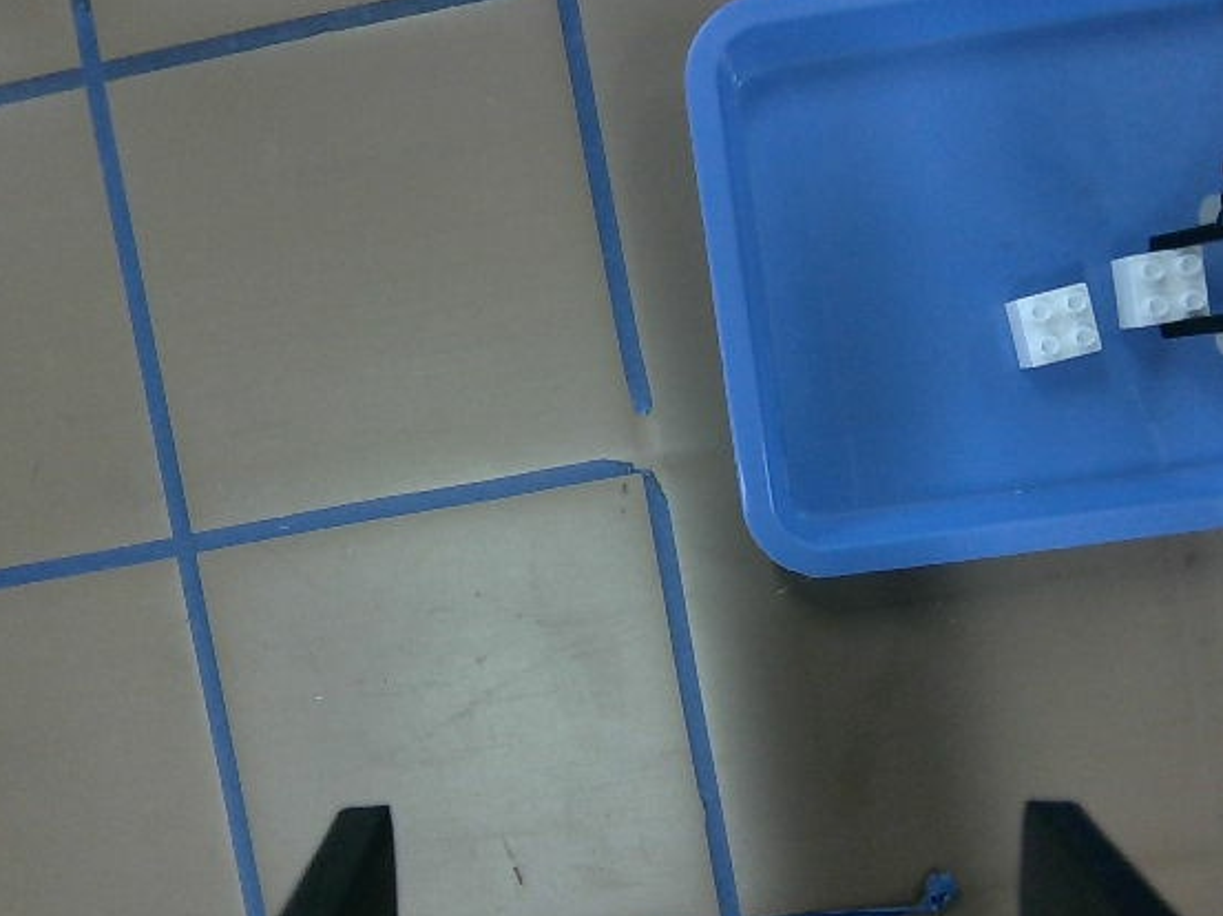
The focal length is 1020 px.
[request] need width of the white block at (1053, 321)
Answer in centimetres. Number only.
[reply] 4
